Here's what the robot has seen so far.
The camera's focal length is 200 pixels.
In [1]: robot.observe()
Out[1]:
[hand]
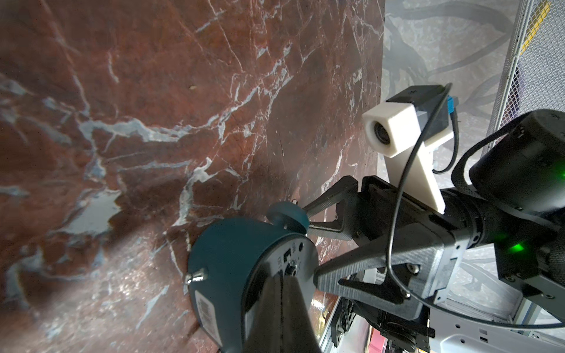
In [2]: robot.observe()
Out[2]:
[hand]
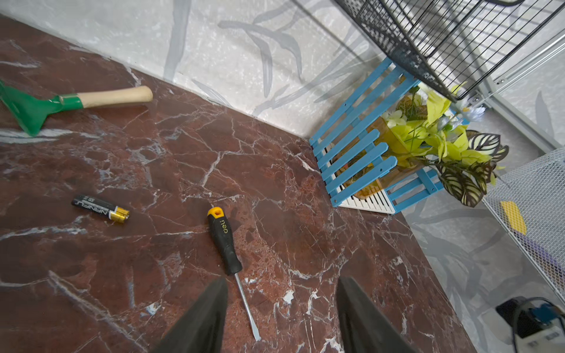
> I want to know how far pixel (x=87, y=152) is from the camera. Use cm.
24.2 cm
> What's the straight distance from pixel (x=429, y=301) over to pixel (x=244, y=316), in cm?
51.1 cm
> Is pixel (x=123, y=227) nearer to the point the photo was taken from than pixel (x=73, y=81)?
Yes
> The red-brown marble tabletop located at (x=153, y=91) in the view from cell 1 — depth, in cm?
9.9 cm
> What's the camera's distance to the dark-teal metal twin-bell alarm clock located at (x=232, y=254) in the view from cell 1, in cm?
10.8 cm
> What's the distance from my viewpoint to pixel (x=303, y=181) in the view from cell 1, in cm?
23.1 cm
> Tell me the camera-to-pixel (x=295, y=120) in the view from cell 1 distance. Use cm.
20.2 cm
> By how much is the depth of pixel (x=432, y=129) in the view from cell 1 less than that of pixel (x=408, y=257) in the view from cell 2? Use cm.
43.1 cm
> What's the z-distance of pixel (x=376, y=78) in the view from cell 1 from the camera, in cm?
43.9 cm
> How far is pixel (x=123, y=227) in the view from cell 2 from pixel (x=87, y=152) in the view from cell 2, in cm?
10.2 cm
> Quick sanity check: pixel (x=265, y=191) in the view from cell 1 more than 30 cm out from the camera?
No
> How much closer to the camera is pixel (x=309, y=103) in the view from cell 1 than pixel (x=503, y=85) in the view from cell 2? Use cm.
36.7 cm
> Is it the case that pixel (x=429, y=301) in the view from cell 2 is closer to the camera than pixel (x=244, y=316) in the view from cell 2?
No
